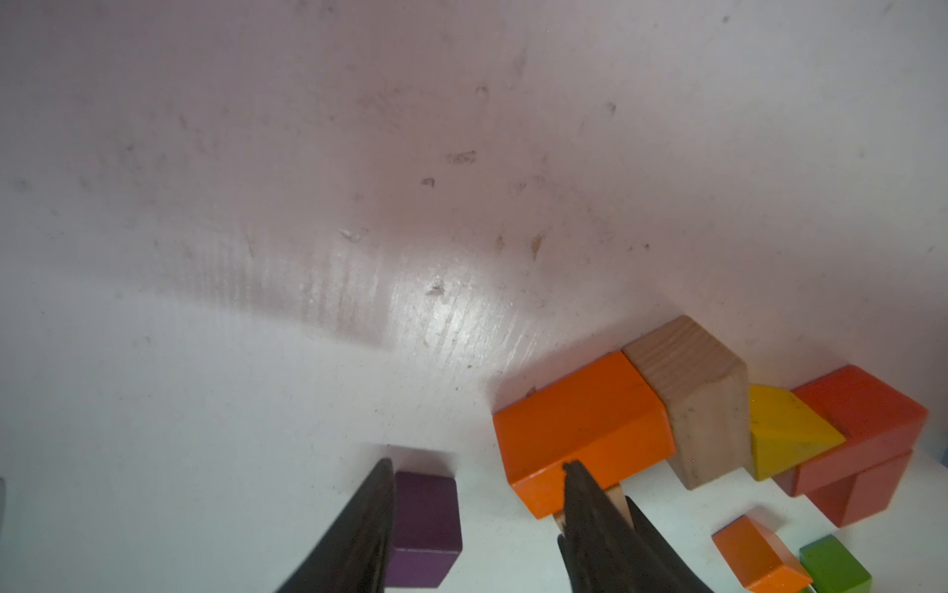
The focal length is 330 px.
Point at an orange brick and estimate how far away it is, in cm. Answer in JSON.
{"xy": [597, 418], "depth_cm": 11.8}
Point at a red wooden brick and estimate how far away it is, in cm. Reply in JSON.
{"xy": [847, 400], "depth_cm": 15.5}
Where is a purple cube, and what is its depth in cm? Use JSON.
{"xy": [426, 534], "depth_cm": 13.1}
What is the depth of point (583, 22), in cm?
8.2
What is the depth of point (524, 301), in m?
0.117
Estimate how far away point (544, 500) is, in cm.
12.3
